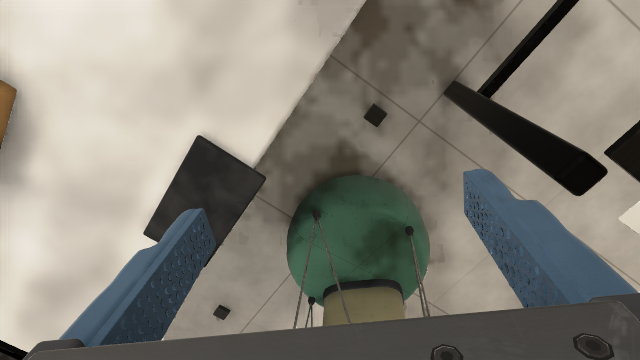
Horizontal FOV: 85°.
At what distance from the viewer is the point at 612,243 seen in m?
1.375

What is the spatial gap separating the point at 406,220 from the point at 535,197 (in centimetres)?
55.1

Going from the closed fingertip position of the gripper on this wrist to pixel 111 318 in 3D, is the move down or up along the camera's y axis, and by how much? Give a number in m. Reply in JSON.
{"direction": "down", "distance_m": 0.025}

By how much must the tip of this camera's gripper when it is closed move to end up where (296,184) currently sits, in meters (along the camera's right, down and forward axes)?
(-0.096, 0.004, 1.202)

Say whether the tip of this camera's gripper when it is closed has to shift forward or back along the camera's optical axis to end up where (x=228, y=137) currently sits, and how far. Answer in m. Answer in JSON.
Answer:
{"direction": "forward", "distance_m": 0.278}

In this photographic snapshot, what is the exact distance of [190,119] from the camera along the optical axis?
42.4 centimetres

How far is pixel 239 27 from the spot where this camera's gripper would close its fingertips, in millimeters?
301

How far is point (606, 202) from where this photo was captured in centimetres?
130.4

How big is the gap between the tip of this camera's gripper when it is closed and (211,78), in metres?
0.310

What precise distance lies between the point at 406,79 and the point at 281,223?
0.732 m

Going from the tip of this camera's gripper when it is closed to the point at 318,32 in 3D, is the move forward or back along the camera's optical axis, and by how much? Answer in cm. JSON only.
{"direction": "forward", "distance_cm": 22.2}

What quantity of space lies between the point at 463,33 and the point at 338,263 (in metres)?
0.857

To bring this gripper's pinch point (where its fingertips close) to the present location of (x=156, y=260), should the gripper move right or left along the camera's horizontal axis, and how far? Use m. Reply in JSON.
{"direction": "left", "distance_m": 0.061}

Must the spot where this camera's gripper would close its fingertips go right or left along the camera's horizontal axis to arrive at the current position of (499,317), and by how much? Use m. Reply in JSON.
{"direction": "right", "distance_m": 0.025}

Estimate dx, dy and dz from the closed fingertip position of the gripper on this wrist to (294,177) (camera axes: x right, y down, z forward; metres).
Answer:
(-0.103, -0.023, 1.191)

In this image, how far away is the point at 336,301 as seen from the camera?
1196 millimetres

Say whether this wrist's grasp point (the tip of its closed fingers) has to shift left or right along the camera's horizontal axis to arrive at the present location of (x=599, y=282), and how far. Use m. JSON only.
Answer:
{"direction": "right", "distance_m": 0.057}

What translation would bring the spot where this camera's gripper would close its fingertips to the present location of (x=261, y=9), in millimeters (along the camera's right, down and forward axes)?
(-66, -193, 216)

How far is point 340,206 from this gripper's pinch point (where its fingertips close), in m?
1.004

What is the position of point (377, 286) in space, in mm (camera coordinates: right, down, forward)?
(200, 371, 1218)
